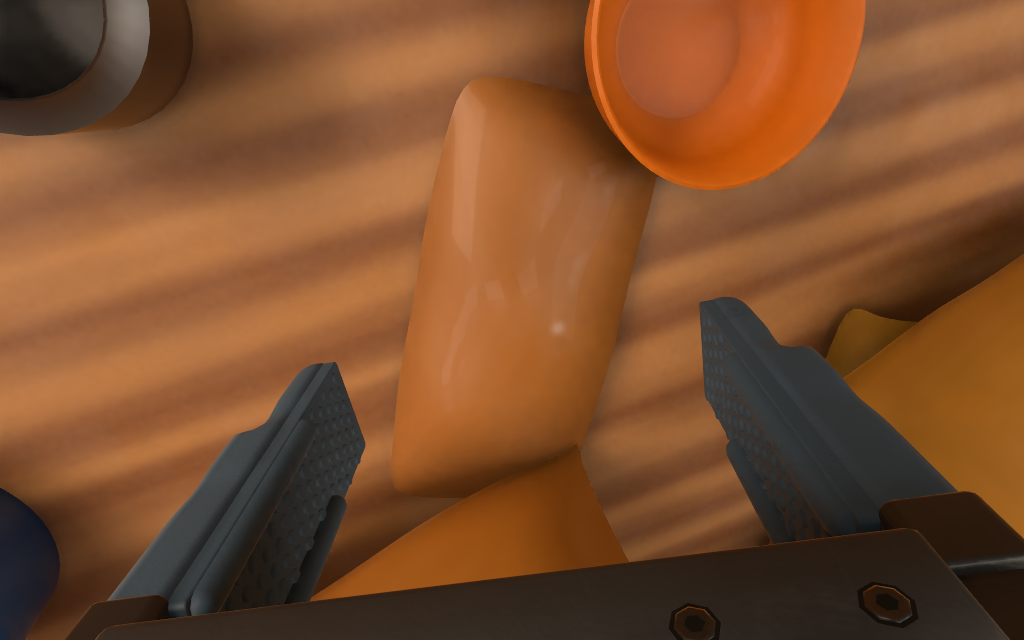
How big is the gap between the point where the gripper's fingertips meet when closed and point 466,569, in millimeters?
121

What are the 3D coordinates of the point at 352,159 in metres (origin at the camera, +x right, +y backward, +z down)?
(-0.071, -0.253, -0.071)

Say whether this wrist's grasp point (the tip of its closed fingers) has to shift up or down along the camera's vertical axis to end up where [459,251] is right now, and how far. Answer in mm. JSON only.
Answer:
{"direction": "up", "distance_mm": 47}

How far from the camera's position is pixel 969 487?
0.245 m

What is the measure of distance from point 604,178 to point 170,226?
19.3 cm

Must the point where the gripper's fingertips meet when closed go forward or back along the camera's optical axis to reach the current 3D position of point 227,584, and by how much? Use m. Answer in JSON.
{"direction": "back", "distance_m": 0.063}

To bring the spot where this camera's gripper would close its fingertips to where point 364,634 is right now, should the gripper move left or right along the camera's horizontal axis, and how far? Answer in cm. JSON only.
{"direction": "left", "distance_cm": 1.8}

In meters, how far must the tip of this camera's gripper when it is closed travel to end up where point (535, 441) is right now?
0.156

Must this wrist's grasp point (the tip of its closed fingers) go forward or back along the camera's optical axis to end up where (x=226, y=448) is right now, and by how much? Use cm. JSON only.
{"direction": "back", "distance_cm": 3.2}

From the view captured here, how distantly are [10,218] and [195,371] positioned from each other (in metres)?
0.093

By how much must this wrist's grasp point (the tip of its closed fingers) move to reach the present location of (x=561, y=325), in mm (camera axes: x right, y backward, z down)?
(21, -121, -13)

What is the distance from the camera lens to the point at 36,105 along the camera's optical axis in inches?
6.94

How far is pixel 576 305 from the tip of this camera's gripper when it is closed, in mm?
128

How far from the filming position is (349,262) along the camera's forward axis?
268mm

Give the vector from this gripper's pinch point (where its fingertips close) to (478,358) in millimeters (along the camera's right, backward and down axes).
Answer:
(-19, -123, 3)

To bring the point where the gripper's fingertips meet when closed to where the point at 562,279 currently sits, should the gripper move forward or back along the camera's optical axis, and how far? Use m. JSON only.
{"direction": "forward", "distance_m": 0.116}

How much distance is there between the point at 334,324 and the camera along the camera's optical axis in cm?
27.7

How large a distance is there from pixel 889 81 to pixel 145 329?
0.391m

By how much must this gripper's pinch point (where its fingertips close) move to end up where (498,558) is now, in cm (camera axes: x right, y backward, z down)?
(-0.8, -8.1, 8.2)

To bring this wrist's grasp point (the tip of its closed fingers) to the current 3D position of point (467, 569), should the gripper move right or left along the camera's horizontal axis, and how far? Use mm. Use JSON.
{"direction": "left", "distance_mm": 21}
